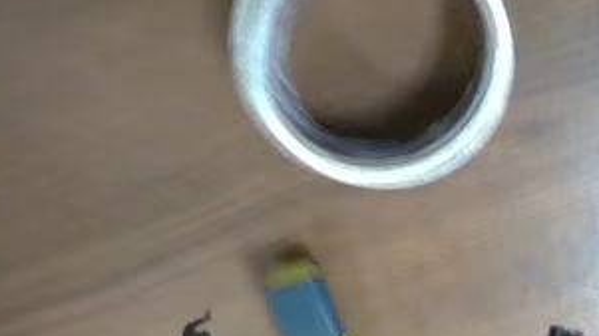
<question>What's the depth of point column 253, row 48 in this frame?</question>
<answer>8.5 inches</answer>
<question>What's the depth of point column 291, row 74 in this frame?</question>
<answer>9.4 inches</answer>
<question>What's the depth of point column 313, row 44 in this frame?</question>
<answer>9.3 inches</answer>
